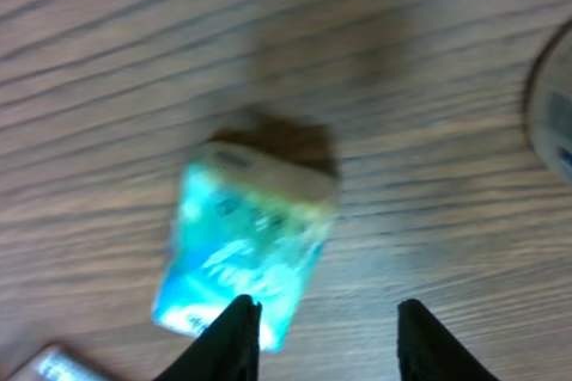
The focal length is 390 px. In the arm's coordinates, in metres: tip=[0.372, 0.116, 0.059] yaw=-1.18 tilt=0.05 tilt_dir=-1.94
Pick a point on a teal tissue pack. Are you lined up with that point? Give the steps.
Teal tissue pack: pixel (259, 201)
Going straight down, the gripper lands at: (334, 218)
Gap right in the picture ≈ -0.024 m
Gap up in the picture ≈ 0.009 m
Picture right, in the arm's axes = (cos(yaw), sin(yaw)) = (cos(-1.18), sin(-1.18)) = (0.381, -0.925)
Picture up, in the arm's axes = (-sin(yaw), cos(yaw)) = (0.925, 0.381)
Move = gap right * picture right + gap up * picture up = -0.024 * (0.381, -0.925) + 0.009 * (0.925, 0.381) = (-0.001, 0.026) m
New position = tip + move = (0.372, 0.116) + (-0.001, 0.026) = (0.371, 0.142) m
Distance to move = sqrt((-0.001)^2 + 0.026^2) = 0.026 m
Lined up (within 0.02 m)? 0.026 >= 0.02, so no
